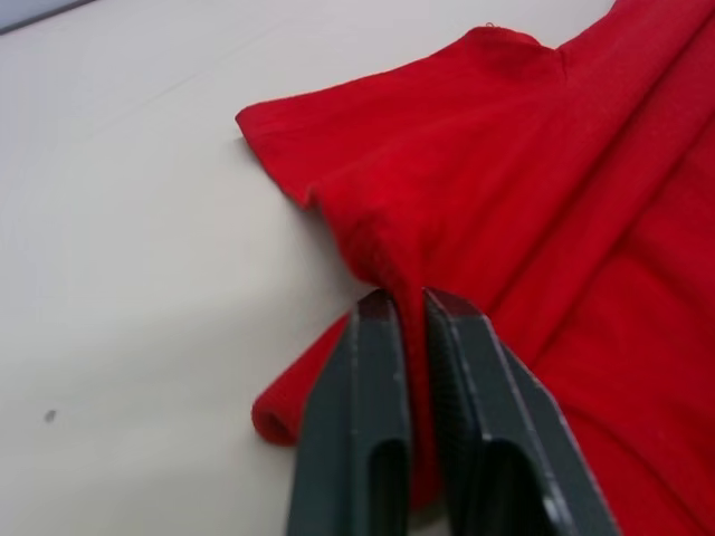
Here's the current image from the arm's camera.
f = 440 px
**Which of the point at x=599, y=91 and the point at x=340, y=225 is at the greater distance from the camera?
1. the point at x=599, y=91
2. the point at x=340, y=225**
1

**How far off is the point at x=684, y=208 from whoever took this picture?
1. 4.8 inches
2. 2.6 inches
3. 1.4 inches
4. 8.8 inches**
1

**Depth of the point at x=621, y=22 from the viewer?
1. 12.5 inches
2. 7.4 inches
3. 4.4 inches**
2

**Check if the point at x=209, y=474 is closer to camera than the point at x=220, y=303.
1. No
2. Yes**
2

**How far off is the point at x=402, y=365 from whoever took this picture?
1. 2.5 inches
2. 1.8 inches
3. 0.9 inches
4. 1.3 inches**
1

